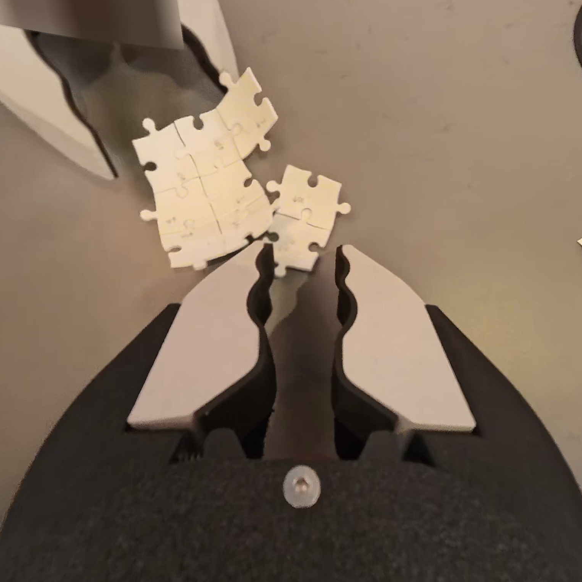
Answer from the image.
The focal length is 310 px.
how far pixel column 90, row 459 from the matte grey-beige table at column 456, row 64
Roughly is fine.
around 22 cm
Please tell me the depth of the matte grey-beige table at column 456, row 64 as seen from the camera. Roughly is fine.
around 15 cm
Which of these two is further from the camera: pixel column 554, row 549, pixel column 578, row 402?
pixel column 578, row 402
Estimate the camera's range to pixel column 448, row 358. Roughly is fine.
around 8 cm
